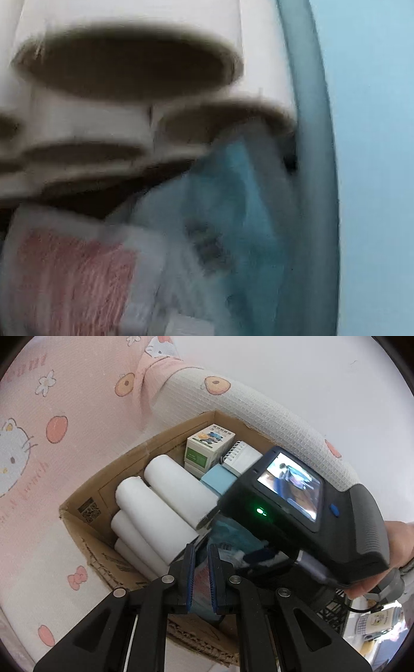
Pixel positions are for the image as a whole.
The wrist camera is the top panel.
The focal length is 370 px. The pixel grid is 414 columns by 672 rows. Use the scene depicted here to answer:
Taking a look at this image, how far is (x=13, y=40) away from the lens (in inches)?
2.82

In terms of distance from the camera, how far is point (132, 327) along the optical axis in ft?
0.422

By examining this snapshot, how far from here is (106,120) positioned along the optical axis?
0.346ft

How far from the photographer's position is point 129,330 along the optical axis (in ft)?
0.420

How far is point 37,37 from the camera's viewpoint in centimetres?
6.8

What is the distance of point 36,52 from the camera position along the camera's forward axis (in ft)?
0.232

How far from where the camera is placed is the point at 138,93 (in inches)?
3.62

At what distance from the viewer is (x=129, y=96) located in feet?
0.301

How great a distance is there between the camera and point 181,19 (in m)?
0.072
